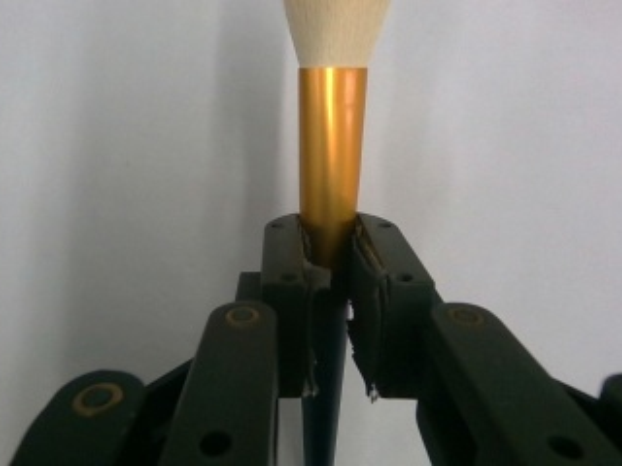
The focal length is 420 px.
Out of the point at x=562, y=111 and the point at x=10, y=193, the one further from the camera is the point at x=562, y=111.
From the viewpoint, the point at x=43, y=237 is farther than the point at x=345, y=166 by approximately 5.7 centimeters.
In camera coordinates, the point at x=240, y=222 has a depth of 15.2 centimeters.
